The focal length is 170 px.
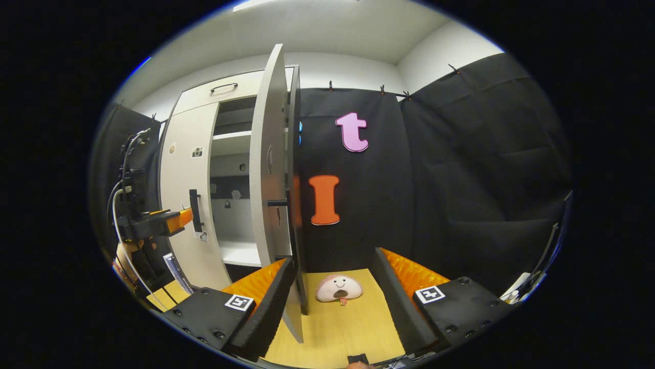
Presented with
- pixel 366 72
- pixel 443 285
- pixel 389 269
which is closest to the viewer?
pixel 443 285

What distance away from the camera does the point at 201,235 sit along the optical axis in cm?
20.1

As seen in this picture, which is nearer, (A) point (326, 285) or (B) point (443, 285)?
(B) point (443, 285)

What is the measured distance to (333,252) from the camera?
0.472m

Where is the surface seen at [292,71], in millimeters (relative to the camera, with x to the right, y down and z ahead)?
(-69, -254, 232)

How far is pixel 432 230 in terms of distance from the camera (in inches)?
17.98

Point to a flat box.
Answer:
[171,266]

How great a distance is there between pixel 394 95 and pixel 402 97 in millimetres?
46

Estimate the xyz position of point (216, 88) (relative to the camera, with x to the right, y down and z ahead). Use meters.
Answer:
(-0.224, -0.225, 0.207)

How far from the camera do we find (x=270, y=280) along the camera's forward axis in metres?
0.094

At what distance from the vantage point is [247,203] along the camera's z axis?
386mm

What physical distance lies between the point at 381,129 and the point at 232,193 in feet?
1.663

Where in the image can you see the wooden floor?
(353, 328)

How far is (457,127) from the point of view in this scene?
1.092 feet

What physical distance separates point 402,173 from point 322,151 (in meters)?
0.272

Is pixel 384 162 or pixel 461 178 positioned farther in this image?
pixel 384 162

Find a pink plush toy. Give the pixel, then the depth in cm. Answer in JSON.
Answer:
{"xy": [337, 288], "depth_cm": 30.0}

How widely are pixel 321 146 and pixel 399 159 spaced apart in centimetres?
26.0

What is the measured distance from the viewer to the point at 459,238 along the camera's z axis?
357mm

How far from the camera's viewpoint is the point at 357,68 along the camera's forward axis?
0.766m
